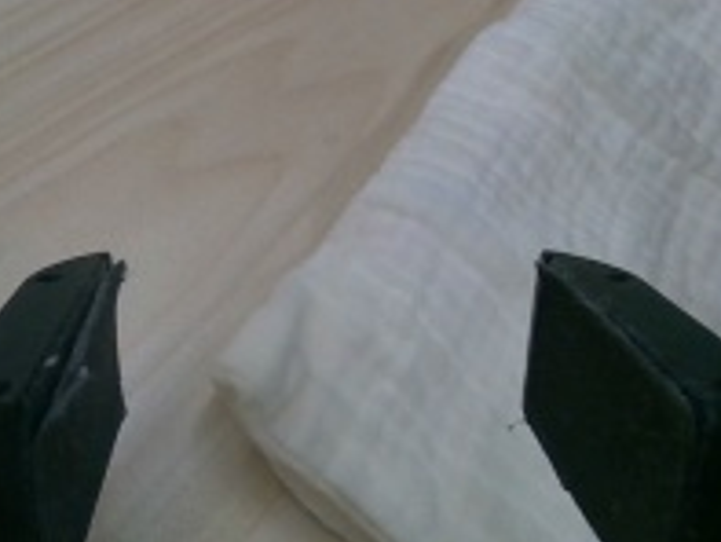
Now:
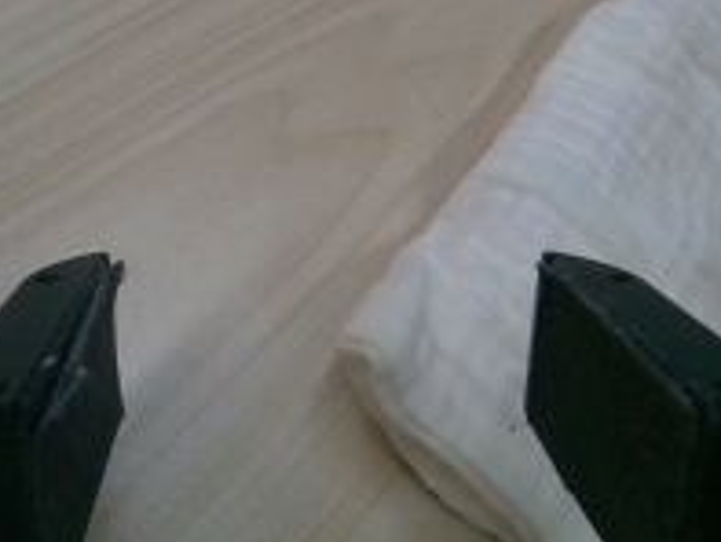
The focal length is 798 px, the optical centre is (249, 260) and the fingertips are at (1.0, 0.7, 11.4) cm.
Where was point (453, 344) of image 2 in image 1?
[326, 369]
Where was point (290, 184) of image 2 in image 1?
[181, 212]
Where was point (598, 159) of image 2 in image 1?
[477, 180]
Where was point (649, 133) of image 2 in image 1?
[533, 152]
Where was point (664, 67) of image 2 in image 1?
[551, 86]
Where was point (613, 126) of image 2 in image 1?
[495, 146]
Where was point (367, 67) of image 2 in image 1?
[264, 93]
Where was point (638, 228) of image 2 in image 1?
[516, 246]
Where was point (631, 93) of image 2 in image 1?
[516, 113]
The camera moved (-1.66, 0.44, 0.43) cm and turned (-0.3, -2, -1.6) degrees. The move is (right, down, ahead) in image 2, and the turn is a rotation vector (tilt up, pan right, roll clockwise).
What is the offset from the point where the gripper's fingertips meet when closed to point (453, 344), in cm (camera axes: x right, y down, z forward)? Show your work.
Same point in image 1: (326, 369)
Lens distortion: small
With the camera's turn undone = (326, 369) rotated by (0.3, 2, 1.6) degrees = (351, 368)
Disparity in x = 351 − 453 = -102 px
Pixels from centre = 351 − 249 = 102 px
Depth = (focal length × move right − pixels from centre × move ahead) / disparity = (798 × (-1.66) − 102 × 0.43) / (-102) = (-1324.68 − 43.86) / (-102) = -1368.54 / (-102) = 13.4 cm
Right of the camera = (x − centre x) × depth / focal length = (453 − 249) × 13.4 / 798 = 3.4 cm
Down from the camera = (y − centre y) × depth / focal length = (344 − 260) × 13.4 / 798 = 1.4 cm
From the fingertips = (right, down, depth) − fingertips = (3.4, 1.4, 13.4) − (1.0, 0.7, 11.4) = (2.4, 0.7, 2.0) cm
Between the fingers? no
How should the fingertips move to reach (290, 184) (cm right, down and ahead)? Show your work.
Same point in image 1: (181, 212)
Lens distortion: small
With the camera's turn undone = (181, 212) rotated by (0.3, 2, 1.6) degrees = (210, 206)
Disparity in x = 210 − 290 = -80 px
Pixels from centre = 210 − 249 = -39 px
Depth = (focal length × move right − pixels from centre × move ahead) / disparity = (798 × (-1.66) − (-39) × 0.43) / (-80) = (-1324.68 − (-16.77)) / (-80) = -1307.91 / (-80) = 16.3 cm
Right of the camera = (x − centre x) × depth / focal length = (290 − 249) × 16.3 / 798 = 0.8 cm
Down from the camera = (y − centre y) × depth / focal length = (184 − 260) × 16.3 / 798 = -1.6 cm
From the fingertips = (right, down, depth) − fingertips = (0.8, -1.6, 16.3) − (1.0, 0.7, 11.4) = (-0.2, -2.3, 4.9) cm
Between the fingers? no
